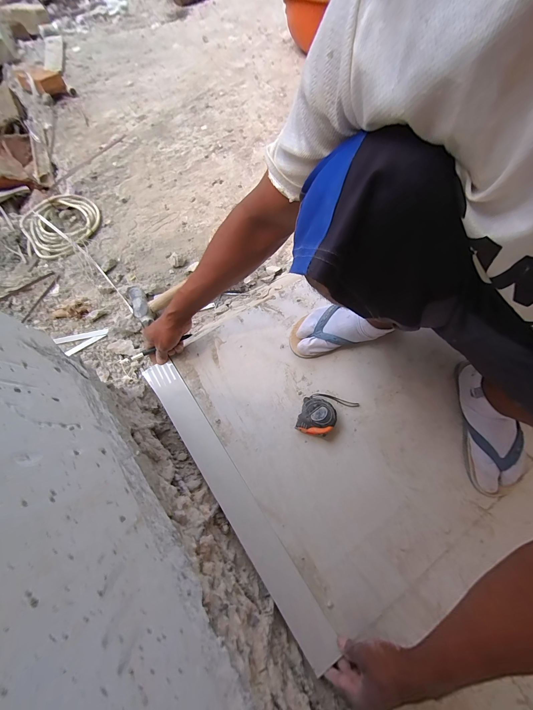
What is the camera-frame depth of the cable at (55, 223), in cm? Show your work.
Edge pixels: (19, 226), (101, 226)
Physical size across the line of sight ≈ 24.6 cm
Apparent size = 101 − 19 = 82 px
Focal length ≈ 270 px
Depth = focal length × physical size ÷ apparent size = 270 × 24.6 ÷ 82 = 81.0 cm
